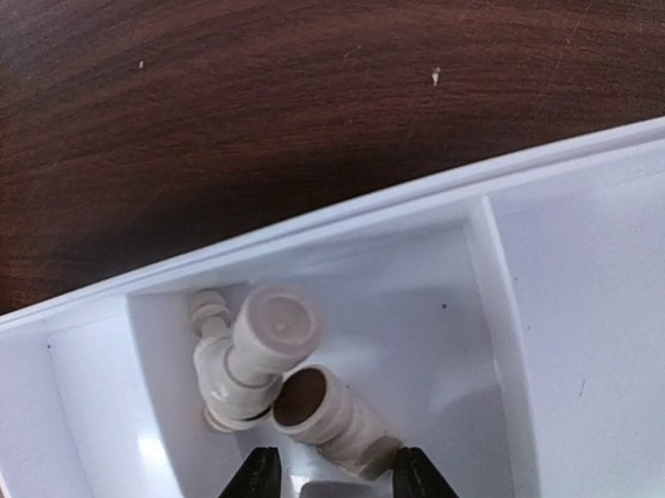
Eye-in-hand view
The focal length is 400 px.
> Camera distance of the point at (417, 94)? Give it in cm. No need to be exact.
approximately 11 cm
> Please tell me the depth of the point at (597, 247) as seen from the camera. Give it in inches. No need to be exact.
approximately 4 in
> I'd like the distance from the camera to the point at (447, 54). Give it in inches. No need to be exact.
approximately 4 in
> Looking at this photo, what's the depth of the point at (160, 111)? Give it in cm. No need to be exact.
approximately 12 cm
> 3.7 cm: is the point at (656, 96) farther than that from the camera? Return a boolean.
true
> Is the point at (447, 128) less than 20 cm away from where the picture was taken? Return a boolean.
true
